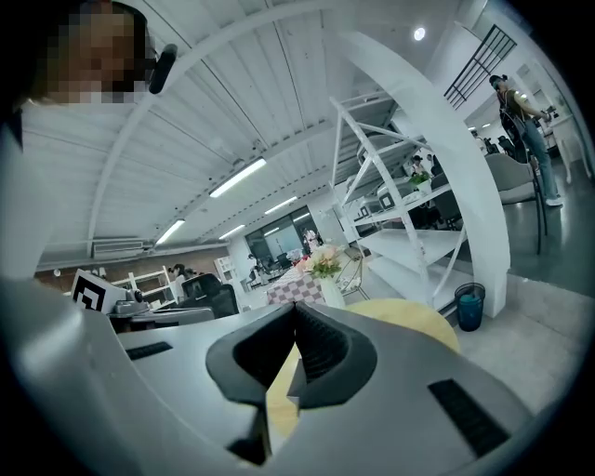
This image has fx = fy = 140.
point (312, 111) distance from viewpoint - 1.81 meters
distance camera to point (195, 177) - 2.10 meters
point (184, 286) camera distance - 0.95 meters
